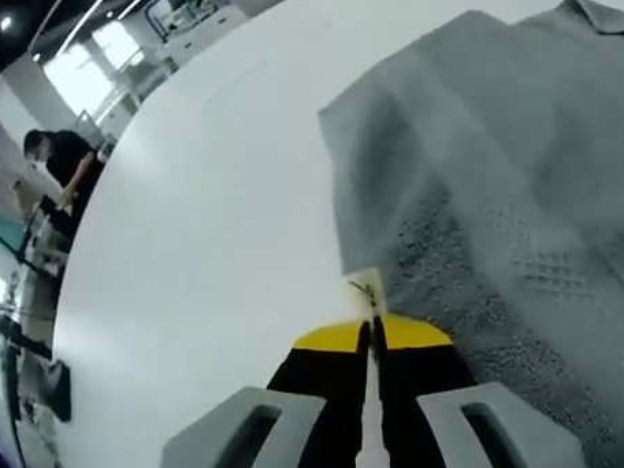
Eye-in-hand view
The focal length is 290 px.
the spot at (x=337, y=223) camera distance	6 inches
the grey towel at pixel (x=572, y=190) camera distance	4 inches
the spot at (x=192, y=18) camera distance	163 inches
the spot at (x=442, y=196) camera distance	5 inches
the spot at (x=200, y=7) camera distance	158 inches
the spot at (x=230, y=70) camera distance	18 inches
